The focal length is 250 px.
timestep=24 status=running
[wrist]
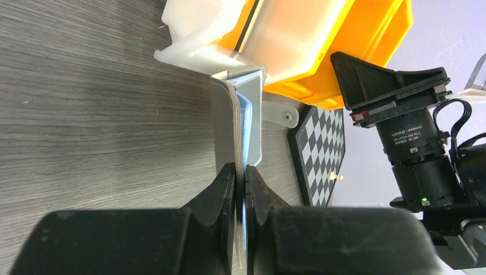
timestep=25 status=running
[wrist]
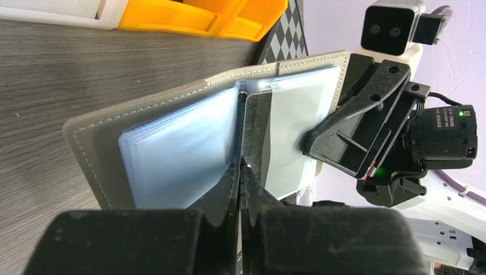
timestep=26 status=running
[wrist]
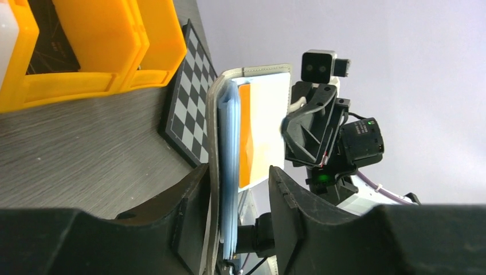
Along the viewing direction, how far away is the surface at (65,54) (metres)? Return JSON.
{"value_m": 0.243}
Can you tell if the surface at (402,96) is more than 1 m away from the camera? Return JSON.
{"value": false}
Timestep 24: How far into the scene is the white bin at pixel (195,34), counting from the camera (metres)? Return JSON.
{"value_m": 0.155}
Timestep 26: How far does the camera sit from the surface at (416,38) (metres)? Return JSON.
{"value_m": 0.659}
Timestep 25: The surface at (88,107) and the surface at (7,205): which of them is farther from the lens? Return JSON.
{"value": "surface at (88,107)"}
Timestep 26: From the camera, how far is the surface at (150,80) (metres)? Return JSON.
{"value_m": 0.335}
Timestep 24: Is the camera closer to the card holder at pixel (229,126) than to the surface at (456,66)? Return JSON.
{"value": true}
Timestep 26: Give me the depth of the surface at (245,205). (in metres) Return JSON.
{"value_m": 0.782}
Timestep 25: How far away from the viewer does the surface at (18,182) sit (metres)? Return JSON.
{"value_m": 0.156}
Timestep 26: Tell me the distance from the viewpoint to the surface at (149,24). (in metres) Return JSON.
{"value_m": 0.353}
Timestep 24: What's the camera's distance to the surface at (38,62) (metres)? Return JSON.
{"value_m": 0.147}
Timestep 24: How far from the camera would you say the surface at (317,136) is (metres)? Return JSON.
{"value_m": 0.533}
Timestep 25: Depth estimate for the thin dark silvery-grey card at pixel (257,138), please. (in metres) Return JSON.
{"value_m": 0.142}
